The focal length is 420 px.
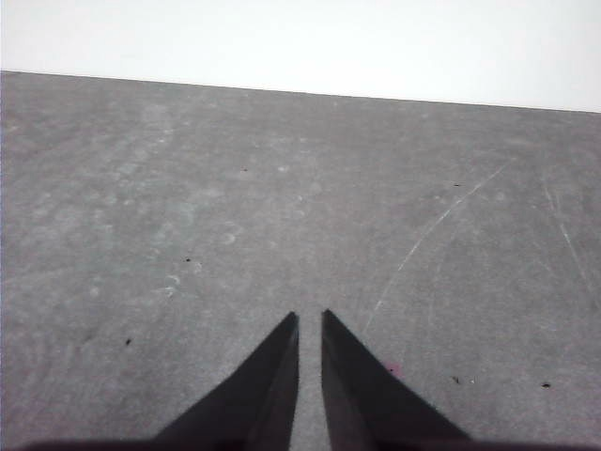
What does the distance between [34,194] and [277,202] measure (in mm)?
224

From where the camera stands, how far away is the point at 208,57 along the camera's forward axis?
0.661 meters

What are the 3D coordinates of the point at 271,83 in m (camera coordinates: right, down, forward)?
(-0.058, -0.224, 0.674)

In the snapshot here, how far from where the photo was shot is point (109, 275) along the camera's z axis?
0.308 m

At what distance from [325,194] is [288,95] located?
31.6cm

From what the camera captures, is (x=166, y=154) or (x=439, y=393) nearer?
(x=439, y=393)

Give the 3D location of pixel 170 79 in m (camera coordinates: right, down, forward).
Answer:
(-0.222, -0.234, 0.688)

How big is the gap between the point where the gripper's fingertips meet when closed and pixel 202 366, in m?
0.150

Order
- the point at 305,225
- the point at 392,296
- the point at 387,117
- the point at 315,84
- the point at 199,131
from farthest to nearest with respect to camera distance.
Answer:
1. the point at 315,84
2. the point at 387,117
3. the point at 199,131
4. the point at 305,225
5. the point at 392,296

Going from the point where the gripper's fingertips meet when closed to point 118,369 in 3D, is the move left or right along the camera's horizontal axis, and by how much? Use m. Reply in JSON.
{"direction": "left", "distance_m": 0.109}

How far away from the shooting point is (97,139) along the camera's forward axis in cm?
50.5

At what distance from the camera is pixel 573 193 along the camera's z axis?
45.6 centimetres

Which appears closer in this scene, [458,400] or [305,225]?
[458,400]

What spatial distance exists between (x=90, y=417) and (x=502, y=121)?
0.625m

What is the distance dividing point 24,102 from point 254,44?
1.100 ft

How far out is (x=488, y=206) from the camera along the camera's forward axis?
16.65 inches

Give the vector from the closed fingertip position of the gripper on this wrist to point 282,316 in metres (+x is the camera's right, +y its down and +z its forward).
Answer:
(-0.018, 0.032, 0.162)

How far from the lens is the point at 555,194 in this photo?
17.76 inches

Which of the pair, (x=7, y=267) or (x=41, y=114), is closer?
(x=7, y=267)

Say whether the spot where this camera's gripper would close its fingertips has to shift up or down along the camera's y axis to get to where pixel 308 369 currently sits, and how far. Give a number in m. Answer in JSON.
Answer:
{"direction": "down", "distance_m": 0.057}

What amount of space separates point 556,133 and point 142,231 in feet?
1.851

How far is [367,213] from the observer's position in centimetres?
40.0

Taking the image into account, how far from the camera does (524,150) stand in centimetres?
54.3

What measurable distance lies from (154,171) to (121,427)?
0.947 feet

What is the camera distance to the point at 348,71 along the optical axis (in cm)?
65.3

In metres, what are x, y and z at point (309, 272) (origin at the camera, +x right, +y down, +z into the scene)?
(0.001, 0.037, 0.325)

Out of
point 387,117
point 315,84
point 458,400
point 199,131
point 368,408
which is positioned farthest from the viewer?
point 315,84
